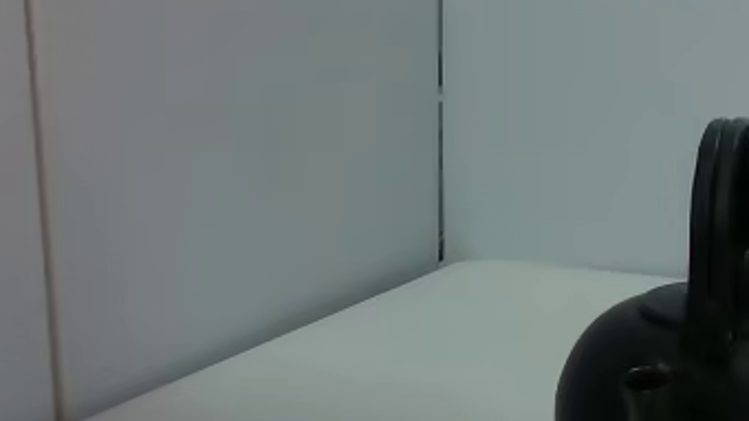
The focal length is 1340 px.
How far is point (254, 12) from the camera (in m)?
0.750
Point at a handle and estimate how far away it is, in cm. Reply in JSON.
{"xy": [734, 186], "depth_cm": 45.5}
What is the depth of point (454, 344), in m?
0.763
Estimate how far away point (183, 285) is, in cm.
71.7
